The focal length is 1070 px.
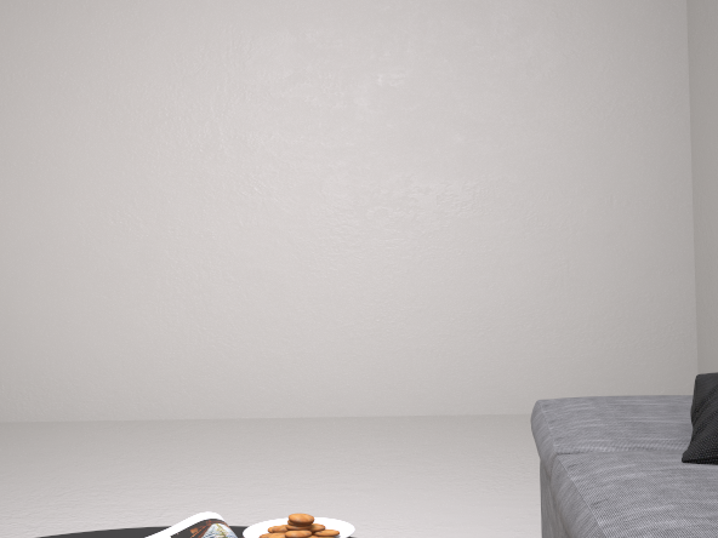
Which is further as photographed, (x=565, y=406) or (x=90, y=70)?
(x=90, y=70)

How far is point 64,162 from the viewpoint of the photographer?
615 centimetres

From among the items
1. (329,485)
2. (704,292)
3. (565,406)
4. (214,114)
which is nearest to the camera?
(565,406)

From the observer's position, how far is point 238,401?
20.0ft

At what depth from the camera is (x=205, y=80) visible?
20.0 ft

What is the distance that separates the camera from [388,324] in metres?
6.02

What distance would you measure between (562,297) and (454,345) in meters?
0.65

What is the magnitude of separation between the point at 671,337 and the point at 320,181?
6.92ft

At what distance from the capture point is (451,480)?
13.9 feet

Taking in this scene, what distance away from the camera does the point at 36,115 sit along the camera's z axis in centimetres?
616

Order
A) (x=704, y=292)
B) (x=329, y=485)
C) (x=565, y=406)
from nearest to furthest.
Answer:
(x=565, y=406)
(x=329, y=485)
(x=704, y=292)

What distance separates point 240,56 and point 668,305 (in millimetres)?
2753

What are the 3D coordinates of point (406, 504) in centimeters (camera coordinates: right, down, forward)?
(17, 84, 384)

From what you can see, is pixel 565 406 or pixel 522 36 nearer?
pixel 565 406

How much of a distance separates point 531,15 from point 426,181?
1.08 metres

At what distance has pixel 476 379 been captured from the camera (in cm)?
599

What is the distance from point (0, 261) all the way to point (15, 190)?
42 cm

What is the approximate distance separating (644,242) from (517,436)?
1.42 m

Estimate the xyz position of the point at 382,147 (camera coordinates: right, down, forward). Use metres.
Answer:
(0.13, -0.68, 6.01)

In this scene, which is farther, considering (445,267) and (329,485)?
(445,267)

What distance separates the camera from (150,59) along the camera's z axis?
6107 millimetres

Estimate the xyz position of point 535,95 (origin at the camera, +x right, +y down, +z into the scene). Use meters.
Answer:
(0.97, -0.96, 5.95)

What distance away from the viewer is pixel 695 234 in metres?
5.85
